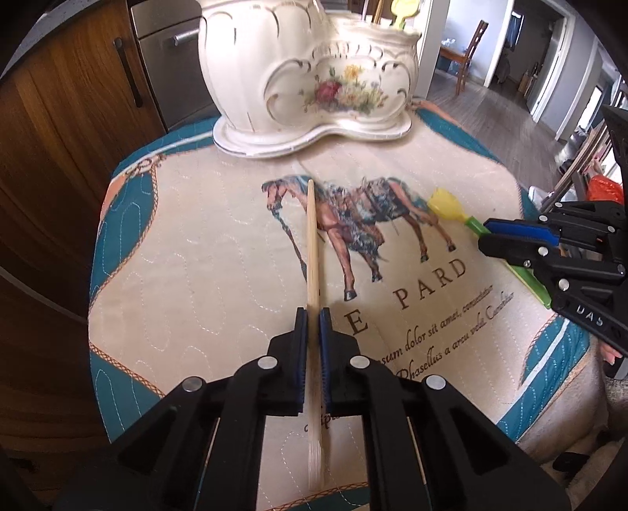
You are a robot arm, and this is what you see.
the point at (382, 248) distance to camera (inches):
5.9
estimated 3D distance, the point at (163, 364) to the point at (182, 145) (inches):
7.8
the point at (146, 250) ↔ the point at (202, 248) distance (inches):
1.9
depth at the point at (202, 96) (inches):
14.8
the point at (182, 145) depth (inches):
7.8
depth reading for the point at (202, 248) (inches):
5.8
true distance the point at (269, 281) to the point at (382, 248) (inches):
2.9
